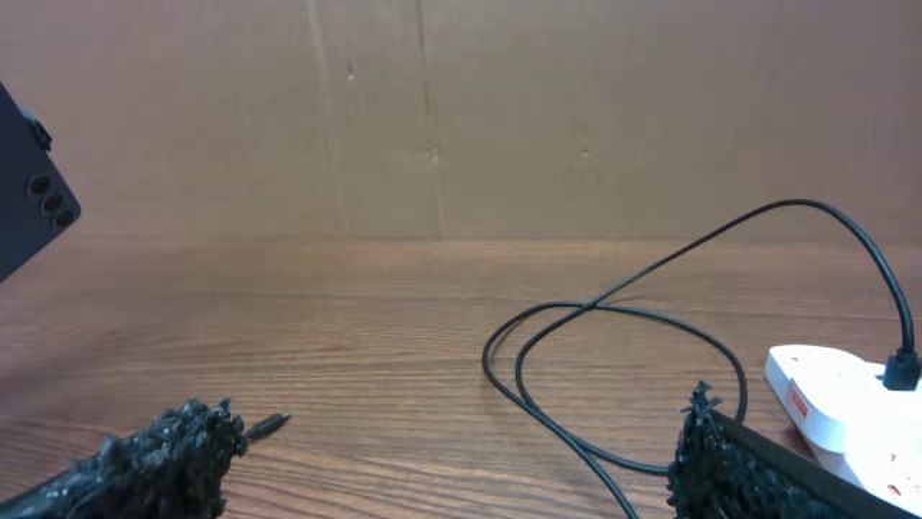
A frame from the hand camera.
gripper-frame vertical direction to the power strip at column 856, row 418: down
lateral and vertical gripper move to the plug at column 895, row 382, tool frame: 0.243 metres right / 0.100 metres down
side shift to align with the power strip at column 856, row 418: 0.219 metres right
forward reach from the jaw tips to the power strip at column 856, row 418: 0.125 metres
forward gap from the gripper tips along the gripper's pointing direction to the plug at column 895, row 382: 0.136 metres
